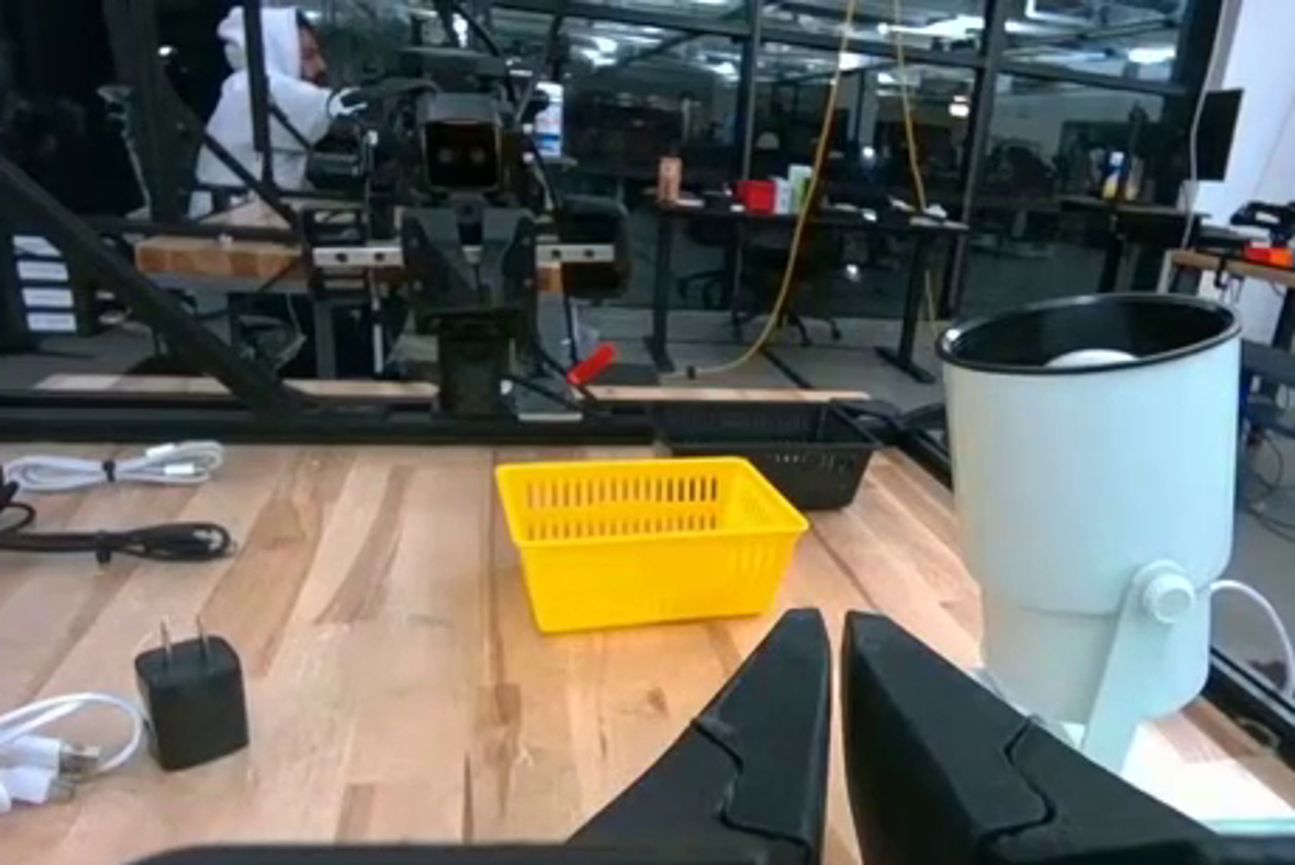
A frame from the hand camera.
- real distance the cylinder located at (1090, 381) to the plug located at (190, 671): 13.5 in
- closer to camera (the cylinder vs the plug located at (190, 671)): The cylinder
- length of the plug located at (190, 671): 1.9 in
